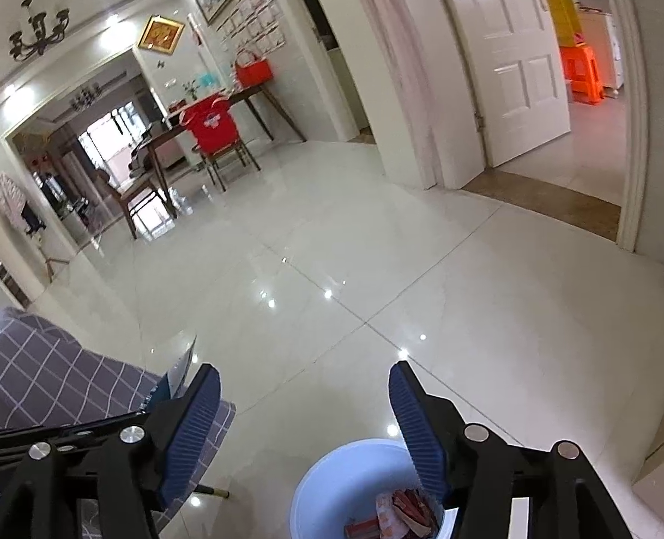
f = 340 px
> What's the depth of the spot at (511,385) in this frame? Round it.
0.7 meters.
> Which is further into the scene, the spot at (583,223) or the spot at (225,181)?
The spot at (225,181).
> Give me the range from the camera to the spot at (68,193). Round it.
3.8 meters.
